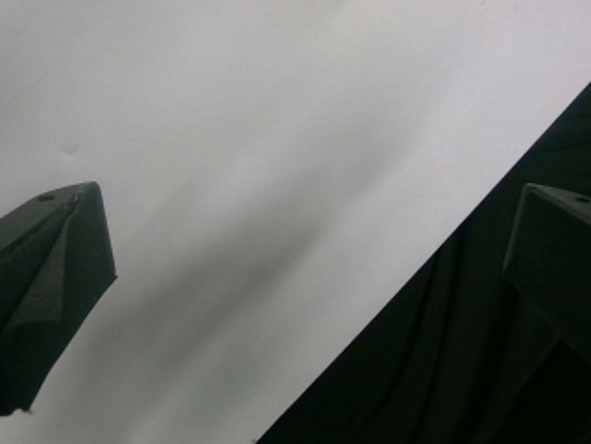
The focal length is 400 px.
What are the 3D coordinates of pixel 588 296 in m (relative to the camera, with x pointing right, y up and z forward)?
(0.054, -0.014, 0.073)

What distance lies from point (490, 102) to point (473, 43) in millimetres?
23

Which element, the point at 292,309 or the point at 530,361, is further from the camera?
the point at 530,361

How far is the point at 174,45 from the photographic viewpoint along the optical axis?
0.379 feet

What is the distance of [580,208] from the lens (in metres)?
0.08

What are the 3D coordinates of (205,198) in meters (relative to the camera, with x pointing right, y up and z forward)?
(-0.028, 0.007, 0.127)

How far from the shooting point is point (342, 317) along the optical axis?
5.94 inches

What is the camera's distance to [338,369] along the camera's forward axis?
0.683 ft

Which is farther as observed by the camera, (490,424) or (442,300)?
(490,424)

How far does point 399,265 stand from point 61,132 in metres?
0.12

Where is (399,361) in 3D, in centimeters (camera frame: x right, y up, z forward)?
(5.7, -7.6, 21.8)

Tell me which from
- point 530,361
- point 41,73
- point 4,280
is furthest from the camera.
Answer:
point 530,361

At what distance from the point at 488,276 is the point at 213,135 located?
178 mm

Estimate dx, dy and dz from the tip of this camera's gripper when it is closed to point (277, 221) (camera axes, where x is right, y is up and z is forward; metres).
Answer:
(-0.010, -0.004, 0.028)

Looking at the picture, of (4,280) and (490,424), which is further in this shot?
(490,424)

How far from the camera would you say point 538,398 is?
0.811ft

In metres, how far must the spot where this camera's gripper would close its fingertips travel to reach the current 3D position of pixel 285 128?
0.04

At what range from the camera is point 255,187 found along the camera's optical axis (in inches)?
5.16

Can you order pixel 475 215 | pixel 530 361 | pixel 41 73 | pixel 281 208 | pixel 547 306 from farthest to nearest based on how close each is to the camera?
1. pixel 530 361
2. pixel 475 215
3. pixel 281 208
4. pixel 41 73
5. pixel 547 306

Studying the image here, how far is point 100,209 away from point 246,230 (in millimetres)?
55

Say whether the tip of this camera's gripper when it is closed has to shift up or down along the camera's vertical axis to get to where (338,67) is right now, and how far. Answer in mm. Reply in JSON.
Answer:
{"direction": "up", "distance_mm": 46}

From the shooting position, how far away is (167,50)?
115 millimetres

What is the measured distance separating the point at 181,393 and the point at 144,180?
0.243ft

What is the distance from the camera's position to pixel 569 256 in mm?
77

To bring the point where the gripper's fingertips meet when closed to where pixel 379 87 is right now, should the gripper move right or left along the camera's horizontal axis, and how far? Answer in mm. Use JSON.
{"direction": "right", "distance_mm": 25}

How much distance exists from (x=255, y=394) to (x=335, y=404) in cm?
8.0

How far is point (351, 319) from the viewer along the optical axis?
15.2 centimetres
